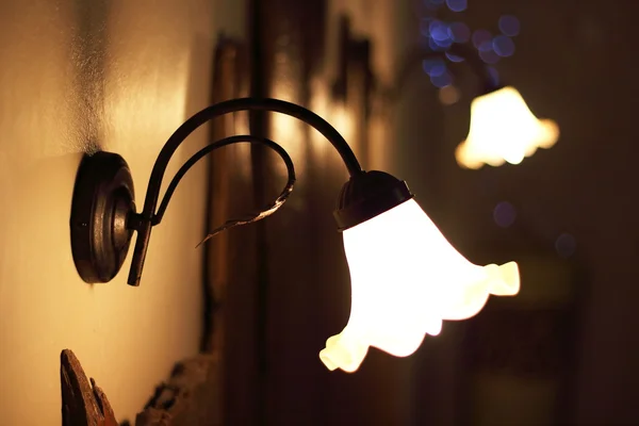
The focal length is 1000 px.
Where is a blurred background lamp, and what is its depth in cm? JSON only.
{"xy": [504, 131], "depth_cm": 126.3}
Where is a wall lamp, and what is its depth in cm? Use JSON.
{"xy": [364, 219], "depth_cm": 65.4}
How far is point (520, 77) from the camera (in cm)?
176.3
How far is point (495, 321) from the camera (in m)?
1.714
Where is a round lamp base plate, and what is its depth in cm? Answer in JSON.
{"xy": [101, 216], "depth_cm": 71.9}
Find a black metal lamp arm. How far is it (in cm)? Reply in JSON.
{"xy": [186, 130], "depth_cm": 70.6}
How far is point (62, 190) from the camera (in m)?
0.691
